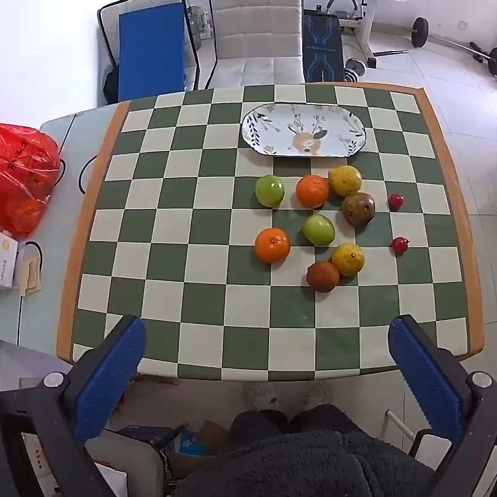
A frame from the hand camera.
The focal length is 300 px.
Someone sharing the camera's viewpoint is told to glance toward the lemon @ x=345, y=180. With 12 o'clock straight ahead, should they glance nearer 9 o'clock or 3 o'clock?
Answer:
3 o'clock
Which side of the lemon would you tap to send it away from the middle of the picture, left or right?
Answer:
left
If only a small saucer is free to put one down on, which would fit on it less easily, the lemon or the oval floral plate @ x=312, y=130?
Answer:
the oval floral plate
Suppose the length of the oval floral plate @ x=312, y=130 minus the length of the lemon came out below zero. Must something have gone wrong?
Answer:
yes
